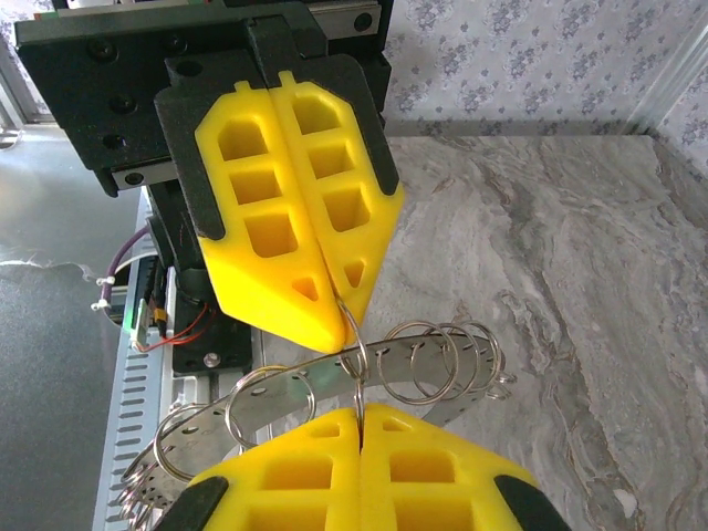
Distance of pixel (239, 32) from the lens?
Answer:
11.3 cm
I want the one farther from the camera, pixel (27, 472) or pixel (248, 184).
Answer:
Pixel (27, 472)
the depth at pixel (418, 47)?
Answer:
62.0 cm
